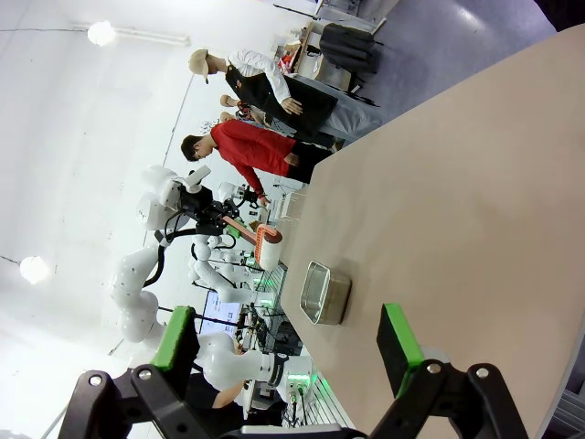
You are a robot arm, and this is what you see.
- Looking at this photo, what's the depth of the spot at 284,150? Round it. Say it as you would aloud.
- Two hundred eight centimetres.
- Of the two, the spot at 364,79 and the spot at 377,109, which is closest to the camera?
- The spot at 377,109.
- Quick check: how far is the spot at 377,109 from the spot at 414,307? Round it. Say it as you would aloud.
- One hundred ninety-six centimetres.
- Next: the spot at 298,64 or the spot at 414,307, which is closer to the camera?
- The spot at 414,307.
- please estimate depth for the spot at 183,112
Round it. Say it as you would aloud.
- Four hundred thirty-seven centimetres.
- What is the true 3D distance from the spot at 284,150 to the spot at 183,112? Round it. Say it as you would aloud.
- Two hundred ninety-eight centimetres.
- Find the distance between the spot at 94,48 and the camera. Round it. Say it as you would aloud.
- Three hundred ninety-three centimetres.
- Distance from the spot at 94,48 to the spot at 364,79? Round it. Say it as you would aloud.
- Four hundred six centimetres.
